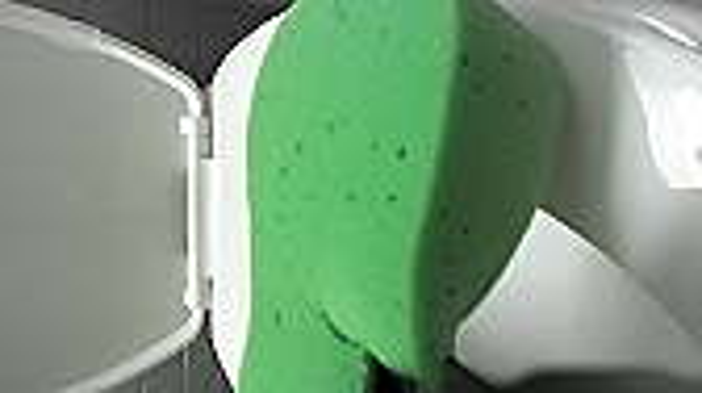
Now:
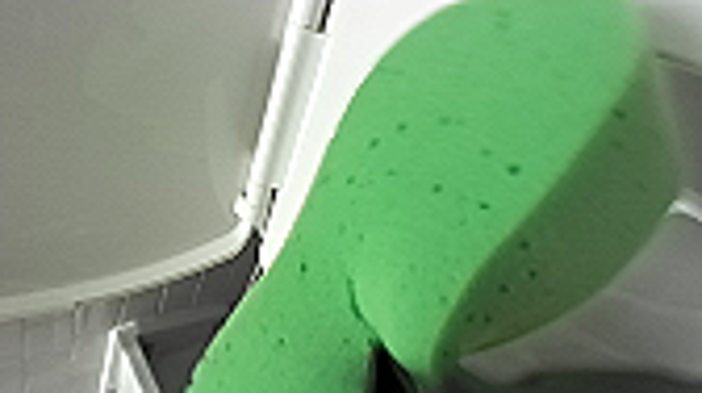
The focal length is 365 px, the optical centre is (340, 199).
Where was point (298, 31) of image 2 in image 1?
[195, 159]
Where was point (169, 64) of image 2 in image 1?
[108, 204]
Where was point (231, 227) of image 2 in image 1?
[185, 319]
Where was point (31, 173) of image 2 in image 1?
[18, 303]
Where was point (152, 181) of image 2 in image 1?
[111, 291]
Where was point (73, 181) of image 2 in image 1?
[49, 303]
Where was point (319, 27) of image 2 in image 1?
[208, 156]
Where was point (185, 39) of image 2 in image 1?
[117, 185]
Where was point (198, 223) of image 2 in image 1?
[155, 319]
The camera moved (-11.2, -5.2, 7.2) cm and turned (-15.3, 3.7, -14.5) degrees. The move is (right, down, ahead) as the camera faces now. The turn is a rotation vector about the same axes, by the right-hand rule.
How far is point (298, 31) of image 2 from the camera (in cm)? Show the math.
Match in image 1: (195, 159)
Lens distortion: small
Without the rotation = (195, 159) rotated by (15.3, -3.7, 14.5) degrees = (183, 9)
Shift in x = 183 - 298 = -115 px
Pixels from centre = 183 - 340 = -157 px
Depth = (focal length × move right - pixels from centre × move ahead) / shift = (365 × (-11.2) - (-157) × 7.2) / (-115) = (-4088 - (-1130.4)) / (-115) = -2957.6 / (-115) = 25.7 cm
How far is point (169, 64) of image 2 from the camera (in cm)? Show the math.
Match in image 1: (108, 204)
Lens distortion: small
Without the rotation = (108, 204) rotated by (15.3, -3.7, 14.5) degrees = (79, 34)
Shift in x = 79 - 169 = -90 px
Pixels from centre = 79 - 340 = -261 px
Depth = (focal length × move right - pixels from centre × move ahead) / shift = (365 × (-11.2) - (-261) × 7.2) / (-90) = (-4088 - (-1879.2)) / (-90) = -2208.8 / (-90) = 24.5 cm
